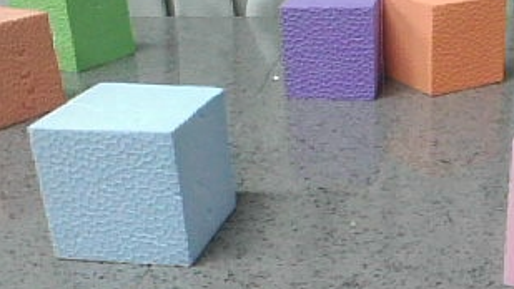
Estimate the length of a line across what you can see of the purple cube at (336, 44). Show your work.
Physical size ≈ 6.2 cm
Edge pixels: (283, 44), (380, 44)
Size in the image = 380 - 283 = 97 px
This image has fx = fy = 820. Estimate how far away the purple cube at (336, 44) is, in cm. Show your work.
Distance = focal length × physical size / size in the image = 820 × 6.2 / 97 = 52.4 cm
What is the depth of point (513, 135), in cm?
46.8
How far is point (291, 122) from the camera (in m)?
0.498
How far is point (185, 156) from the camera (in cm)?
32.7
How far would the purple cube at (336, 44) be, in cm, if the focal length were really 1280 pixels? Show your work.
Distance = focal length × physical size / size in the image = 1280 × 6.2 / 97 = 81.8 cm
